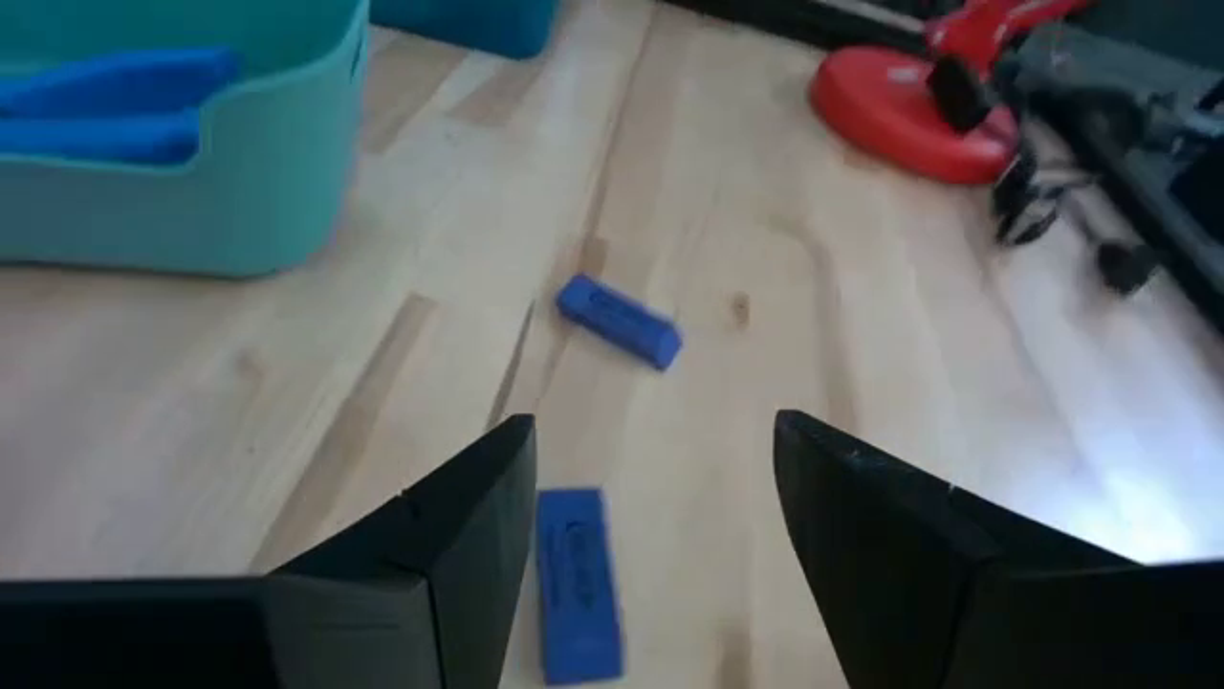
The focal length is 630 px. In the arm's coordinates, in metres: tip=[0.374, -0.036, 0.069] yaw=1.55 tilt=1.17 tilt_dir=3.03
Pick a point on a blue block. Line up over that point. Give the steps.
Blue block: at (572, 578)
Where the gripper would land: (588, 614)
Offset right in the picture: about -0.005 m
Offset up in the picture: about 0.009 m
Picture right, in the arm's axes = (cos(yaw), sin(yaw)) = (cos(1.55), sin(1.55)) = (0.021, 1.000)
Picture up, in the arm's axes = (-sin(yaw), cos(yaw)) = (-1.000, 0.021)
Move = offset right * picture right + offset up * picture up = -0.005 * (0.021, 1.000) + 0.009 * (-1.000, 0.021) = (-0.009, -0.005) m
Goal = tip + move = (0.374, -0.036) + (-0.009, -0.005) = (0.365, -0.041) m
Distance to move = sqrt((-0.009)^2 + (-0.005)^2) = 0.010 m
Lined up before the move (within 0.02 m)? 0.010 < 0.02, so yes
